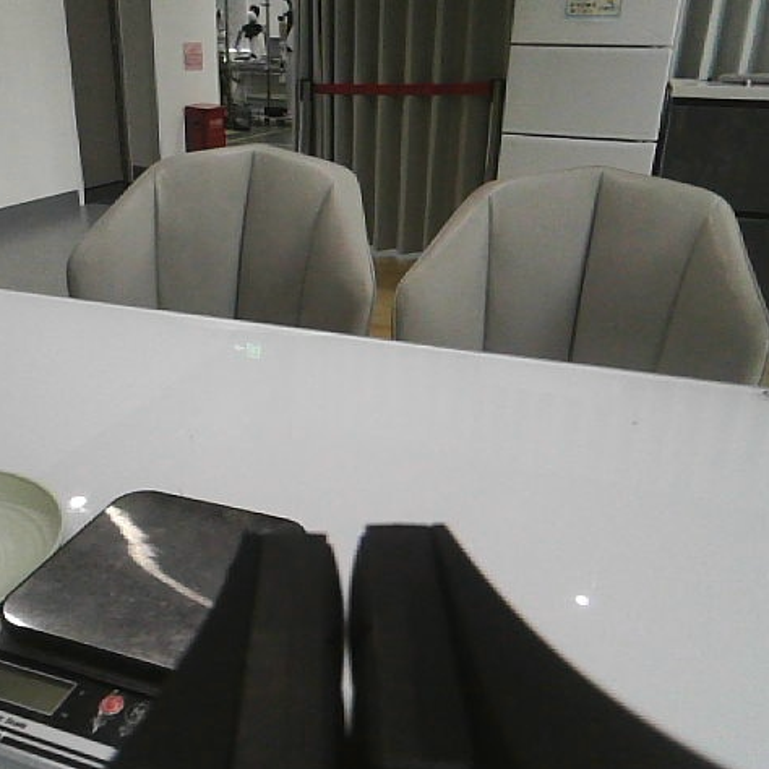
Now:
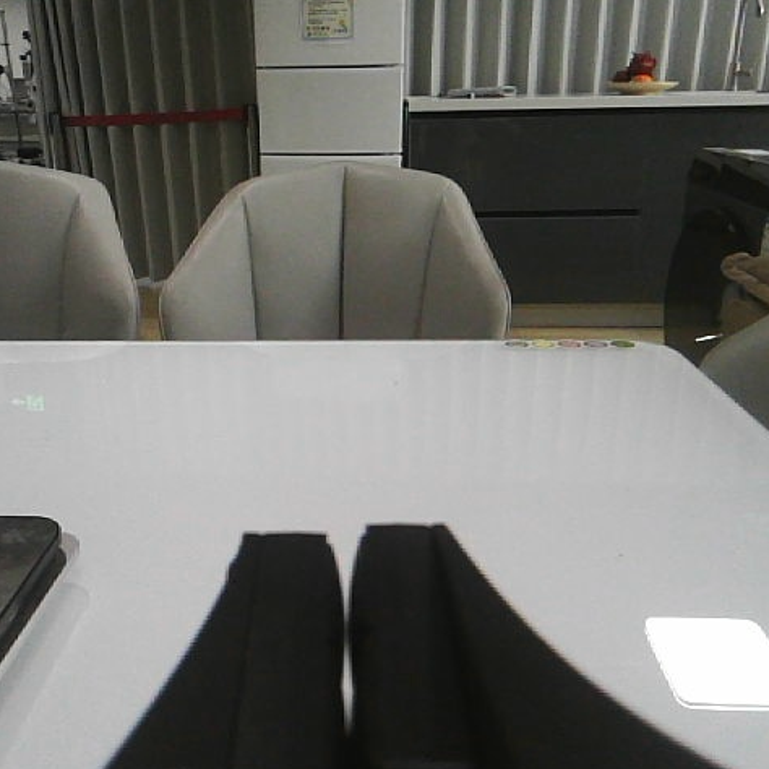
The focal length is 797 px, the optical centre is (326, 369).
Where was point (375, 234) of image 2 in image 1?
[625, 248]
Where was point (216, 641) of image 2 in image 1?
on the gripper
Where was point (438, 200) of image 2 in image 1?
[703, 219]
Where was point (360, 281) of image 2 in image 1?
[602, 295]
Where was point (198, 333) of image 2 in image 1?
[428, 332]
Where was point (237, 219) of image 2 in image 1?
[481, 220]
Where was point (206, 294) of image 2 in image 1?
[440, 293]
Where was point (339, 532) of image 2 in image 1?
[565, 584]
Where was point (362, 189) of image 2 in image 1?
[618, 199]
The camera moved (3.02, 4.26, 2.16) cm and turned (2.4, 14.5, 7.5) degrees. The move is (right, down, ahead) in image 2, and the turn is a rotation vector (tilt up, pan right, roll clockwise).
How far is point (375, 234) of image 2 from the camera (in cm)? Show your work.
In image 1: (625, 248)
Lens distortion: small
Corrected for the turn = (625, 248) rotated by (-2.4, -14.5, -7.5) degrees = (395, 265)
Disparity in y = 265 − 234 = 31 px
Pixels from centre = 265 − 369 = -104 px
Depth = (focal length × move down − pixels from centre × move ahead) ÷ disparity = (797 × 4.26 − (-104) × 2.16) ÷ 31 = (3395.22 − (-224.64)) ÷ 31 = 3619.86 ÷ 31 = 116.8 cm
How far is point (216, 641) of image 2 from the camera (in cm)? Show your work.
In image 1: it moves with the camera, so can't triangulate
Estimated depth ≈ 8.4 cm
